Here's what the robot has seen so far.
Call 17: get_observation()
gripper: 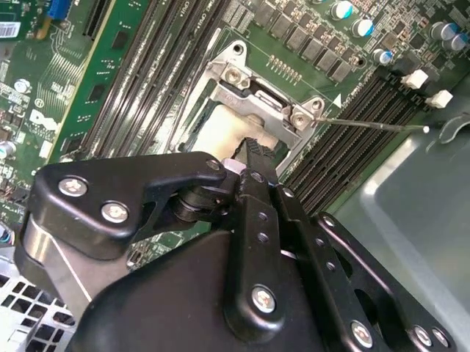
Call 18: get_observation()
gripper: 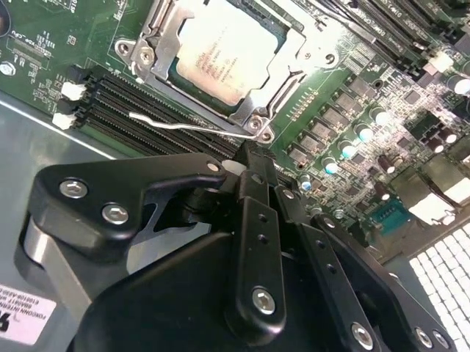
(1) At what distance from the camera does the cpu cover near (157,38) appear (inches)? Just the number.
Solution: 5.7
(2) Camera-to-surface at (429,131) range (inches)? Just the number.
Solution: 6.4
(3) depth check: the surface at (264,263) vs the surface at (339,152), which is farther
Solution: surface at (339,152)
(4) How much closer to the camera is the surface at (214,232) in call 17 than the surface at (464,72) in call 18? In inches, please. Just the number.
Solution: 2.7
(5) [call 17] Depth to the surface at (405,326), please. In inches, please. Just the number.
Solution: 3.2
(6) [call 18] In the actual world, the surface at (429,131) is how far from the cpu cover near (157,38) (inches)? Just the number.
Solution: 6.1
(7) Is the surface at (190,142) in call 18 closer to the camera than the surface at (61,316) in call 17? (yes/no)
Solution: yes
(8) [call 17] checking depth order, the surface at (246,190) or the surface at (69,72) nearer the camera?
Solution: surface at (246,190)
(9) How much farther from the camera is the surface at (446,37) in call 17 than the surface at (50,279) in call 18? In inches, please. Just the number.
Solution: 3.1
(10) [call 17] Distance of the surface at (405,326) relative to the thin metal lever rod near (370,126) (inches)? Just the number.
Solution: 4.9
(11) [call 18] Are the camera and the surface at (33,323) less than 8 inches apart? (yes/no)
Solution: yes
